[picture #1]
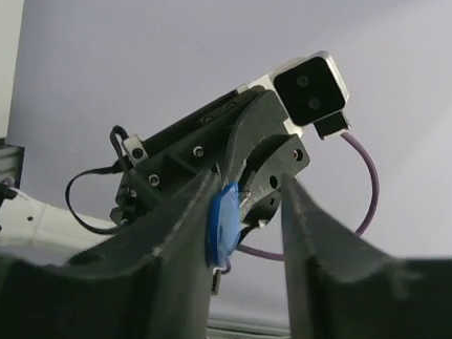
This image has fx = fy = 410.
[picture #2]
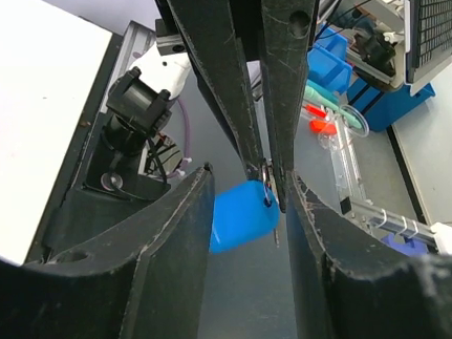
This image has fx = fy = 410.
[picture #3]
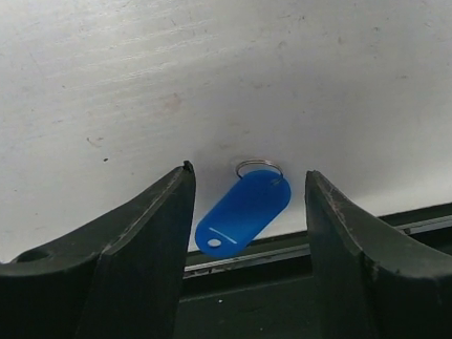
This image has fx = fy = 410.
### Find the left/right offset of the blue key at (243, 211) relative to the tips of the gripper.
Close to 2 millimetres left.

